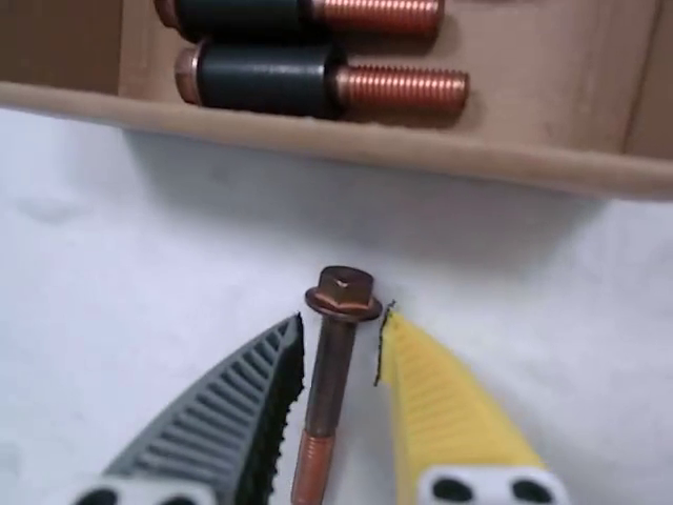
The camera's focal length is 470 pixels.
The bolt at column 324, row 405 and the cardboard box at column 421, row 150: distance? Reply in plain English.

I'd say 0.086 metres.

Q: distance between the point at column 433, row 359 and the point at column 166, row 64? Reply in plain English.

approx 0.126 metres

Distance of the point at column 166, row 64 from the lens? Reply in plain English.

The depth is 0.156 metres.

